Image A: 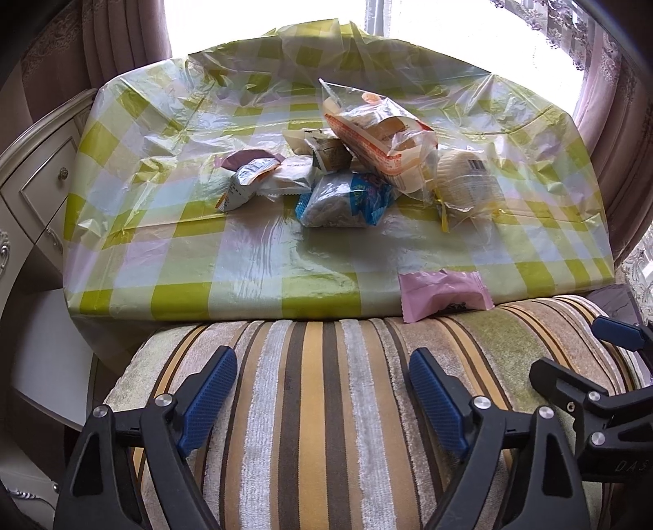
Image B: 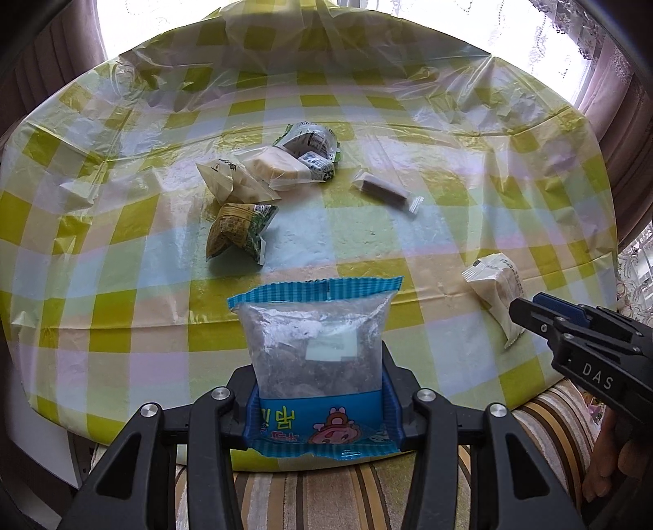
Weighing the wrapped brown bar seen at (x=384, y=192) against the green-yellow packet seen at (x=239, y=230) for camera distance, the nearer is the green-yellow packet.
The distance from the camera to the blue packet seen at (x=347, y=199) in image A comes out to 18.3 centimetres.
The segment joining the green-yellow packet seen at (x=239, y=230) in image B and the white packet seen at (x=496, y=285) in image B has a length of 19.6 centimetres.
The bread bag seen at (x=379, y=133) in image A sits 16.2 centimetres from the camera.
